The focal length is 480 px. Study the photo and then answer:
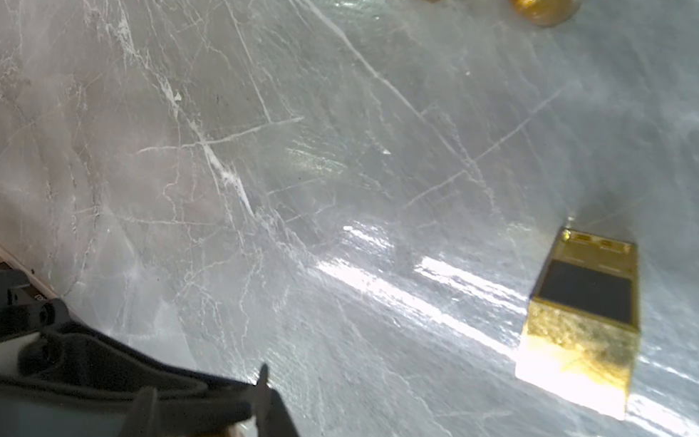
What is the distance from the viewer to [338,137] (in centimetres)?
24.5

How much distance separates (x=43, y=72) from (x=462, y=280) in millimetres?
344

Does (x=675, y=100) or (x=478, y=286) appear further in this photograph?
(x=478, y=286)

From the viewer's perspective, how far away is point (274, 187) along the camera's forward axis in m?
0.27

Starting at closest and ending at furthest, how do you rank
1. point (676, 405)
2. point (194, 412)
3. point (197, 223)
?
point (194, 412), point (676, 405), point (197, 223)

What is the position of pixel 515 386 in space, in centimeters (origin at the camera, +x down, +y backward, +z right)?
(6.2, -23.8, 6.2)

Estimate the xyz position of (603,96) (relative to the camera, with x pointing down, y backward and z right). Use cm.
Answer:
(-4.3, -20.0, 8.6)

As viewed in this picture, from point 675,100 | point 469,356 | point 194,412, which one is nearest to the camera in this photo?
point 194,412

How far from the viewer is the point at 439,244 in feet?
0.78

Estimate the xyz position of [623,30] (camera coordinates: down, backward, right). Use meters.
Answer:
(-0.063, -0.193, 0.091)

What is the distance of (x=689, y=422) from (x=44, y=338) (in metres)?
0.22

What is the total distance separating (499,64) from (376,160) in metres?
0.06

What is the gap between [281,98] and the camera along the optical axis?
25.3 cm

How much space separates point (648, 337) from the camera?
0.21 metres

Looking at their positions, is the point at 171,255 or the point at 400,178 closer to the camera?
the point at 400,178

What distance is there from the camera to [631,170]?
0.666 ft

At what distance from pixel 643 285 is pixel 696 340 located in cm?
2.0

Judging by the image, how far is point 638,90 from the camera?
19.6 cm

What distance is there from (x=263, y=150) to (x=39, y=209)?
10.17 inches

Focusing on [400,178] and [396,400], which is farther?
[396,400]

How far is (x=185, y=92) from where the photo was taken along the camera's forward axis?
281mm

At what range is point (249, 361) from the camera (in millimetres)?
300

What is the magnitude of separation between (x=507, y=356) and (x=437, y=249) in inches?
1.85
